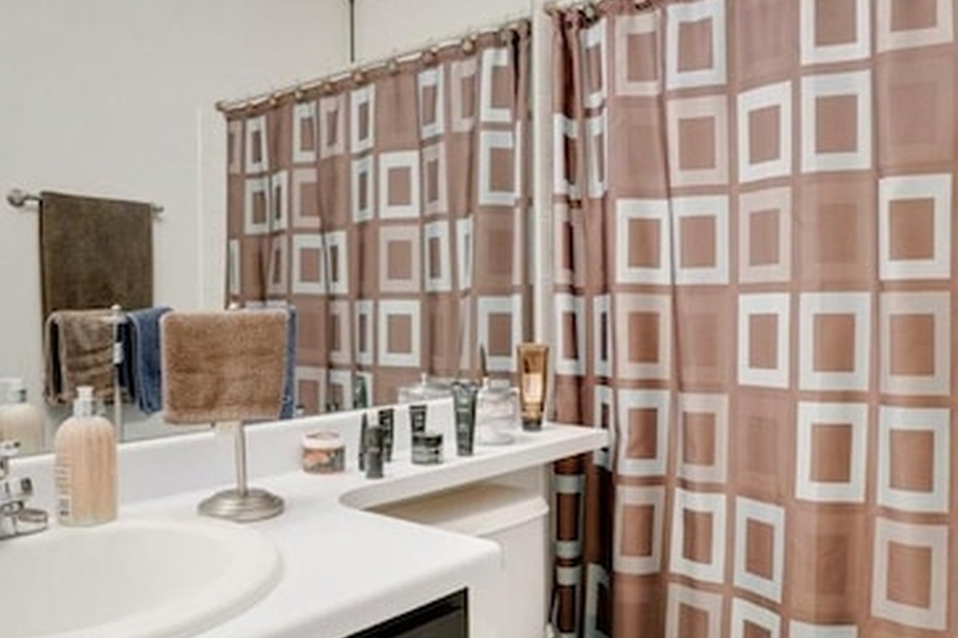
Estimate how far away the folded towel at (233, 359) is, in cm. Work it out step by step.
Edge pixels: (161, 366), (288, 366)
Physical span ≈ 17.7 cm
Span in the image = 288 - 161 = 127 px
Focal length ≈ 750 px
Distance from the camera = focal length * physical span / span in the image = 750 * 17.7 / 127 = 104.5 cm
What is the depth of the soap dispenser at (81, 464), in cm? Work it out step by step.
Edge pixels: (84, 385), (87, 526)
Physical span ≈ 18.1 cm
Span in the image = sqrt((87 - 84)^2 + (526 - 385)^2) = 141 px
Distance from the camera = focal length * physical span / span in the image = 750 * 18.1 / 141 = 96.3 cm
